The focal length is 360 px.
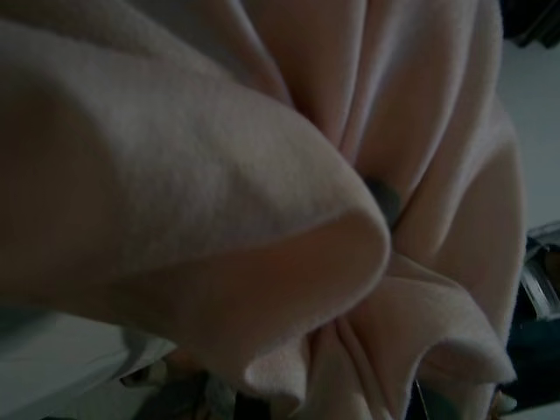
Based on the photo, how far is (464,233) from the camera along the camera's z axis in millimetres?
94

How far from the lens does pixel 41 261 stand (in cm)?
5.7

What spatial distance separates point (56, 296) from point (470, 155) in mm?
92

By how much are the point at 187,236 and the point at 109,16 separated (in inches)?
1.42

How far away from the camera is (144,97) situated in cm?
6.1

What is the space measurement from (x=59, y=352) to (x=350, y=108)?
12.2cm

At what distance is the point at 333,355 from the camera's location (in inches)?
2.85

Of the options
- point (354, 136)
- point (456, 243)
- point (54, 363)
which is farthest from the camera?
point (54, 363)

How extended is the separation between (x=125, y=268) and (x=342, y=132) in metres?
0.049

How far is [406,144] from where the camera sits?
0.080m

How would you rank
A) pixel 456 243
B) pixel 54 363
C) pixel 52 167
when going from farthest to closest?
pixel 54 363 > pixel 456 243 > pixel 52 167

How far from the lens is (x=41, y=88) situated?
0.049 meters

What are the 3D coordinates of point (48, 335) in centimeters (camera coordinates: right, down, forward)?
(-7.8, 4.3, 11.9)

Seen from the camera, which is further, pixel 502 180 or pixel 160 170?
pixel 502 180

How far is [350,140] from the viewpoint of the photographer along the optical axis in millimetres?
74

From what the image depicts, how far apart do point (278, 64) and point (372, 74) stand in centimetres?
1.8

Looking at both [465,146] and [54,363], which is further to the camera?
[54,363]

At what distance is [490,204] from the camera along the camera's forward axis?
0.091 metres

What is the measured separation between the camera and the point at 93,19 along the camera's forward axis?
54mm

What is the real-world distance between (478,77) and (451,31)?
0.014m

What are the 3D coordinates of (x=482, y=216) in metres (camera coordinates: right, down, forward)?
(0.052, 0.002, 0.093)

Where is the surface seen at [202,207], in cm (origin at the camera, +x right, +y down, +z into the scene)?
(-1.3, 0.0, 6.0)

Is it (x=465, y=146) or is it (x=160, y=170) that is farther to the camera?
(x=465, y=146)
